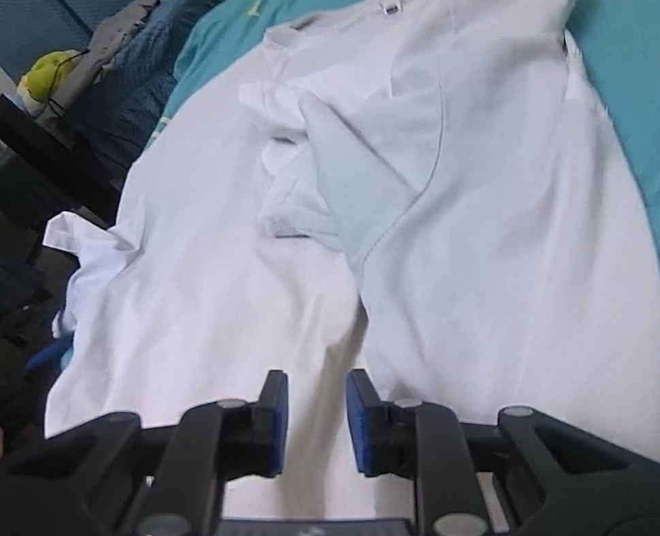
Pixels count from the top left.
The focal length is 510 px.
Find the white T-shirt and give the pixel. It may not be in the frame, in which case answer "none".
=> (x=442, y=221)
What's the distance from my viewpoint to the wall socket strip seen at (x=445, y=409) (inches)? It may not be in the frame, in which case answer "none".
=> none
